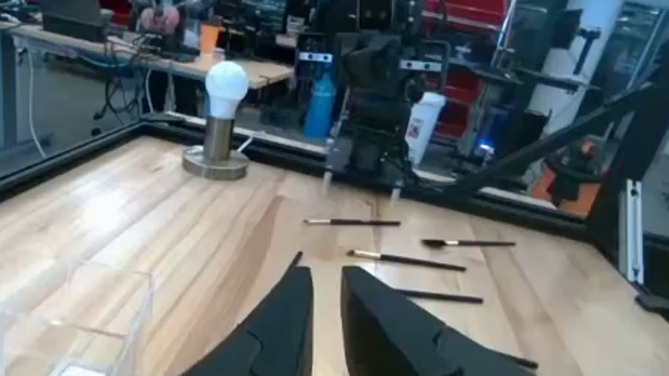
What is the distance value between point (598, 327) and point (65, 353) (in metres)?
0.498

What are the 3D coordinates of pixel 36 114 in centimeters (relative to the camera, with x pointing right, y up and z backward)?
(-191.2, 47.3, -290.6)

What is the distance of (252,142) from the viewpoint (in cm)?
78.8

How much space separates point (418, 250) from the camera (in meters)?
0.583

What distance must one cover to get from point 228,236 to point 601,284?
46.1cm

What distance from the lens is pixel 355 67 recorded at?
538 millimetres

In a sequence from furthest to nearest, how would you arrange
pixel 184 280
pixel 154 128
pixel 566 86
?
pixel 566 86 > pixel 154 128 > pixel 184 280

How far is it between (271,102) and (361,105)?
5.849ft

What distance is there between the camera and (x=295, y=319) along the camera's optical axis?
3.02 inches

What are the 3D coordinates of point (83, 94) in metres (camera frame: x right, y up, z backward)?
(-1.914, 0.719, -3.504)

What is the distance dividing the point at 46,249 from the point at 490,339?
40.6 centimetres

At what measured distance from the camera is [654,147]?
69.8 centimetres

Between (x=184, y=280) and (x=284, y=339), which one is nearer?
(x=284, y=339)

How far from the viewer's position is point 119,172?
0.596 metres

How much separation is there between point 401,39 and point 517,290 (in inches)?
12.61

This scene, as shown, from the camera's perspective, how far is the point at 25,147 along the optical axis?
2548 mm

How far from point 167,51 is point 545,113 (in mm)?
2721

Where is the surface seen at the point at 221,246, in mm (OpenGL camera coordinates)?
(-117, -60, -482)

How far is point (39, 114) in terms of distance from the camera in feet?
9.580

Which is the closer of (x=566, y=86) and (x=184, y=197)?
(x=184, y=197)

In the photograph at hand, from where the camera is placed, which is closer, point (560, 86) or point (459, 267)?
point (459, 267)

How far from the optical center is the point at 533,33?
3659 mm

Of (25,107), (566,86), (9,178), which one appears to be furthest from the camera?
(566,86)
